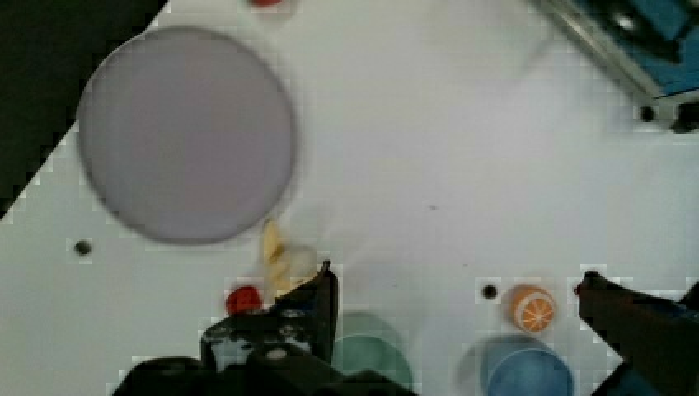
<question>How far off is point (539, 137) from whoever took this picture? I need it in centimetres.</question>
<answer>55.4 cm</answer>
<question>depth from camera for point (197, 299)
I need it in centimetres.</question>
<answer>53.4 cm</answer>
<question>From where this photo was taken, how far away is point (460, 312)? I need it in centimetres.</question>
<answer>54.9 cm</answer>
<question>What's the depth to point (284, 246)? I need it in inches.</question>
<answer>21.4 in</answer>
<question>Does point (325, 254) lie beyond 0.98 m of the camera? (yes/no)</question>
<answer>No</answer>
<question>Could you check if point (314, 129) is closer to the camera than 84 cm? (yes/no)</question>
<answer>Yes</answer>
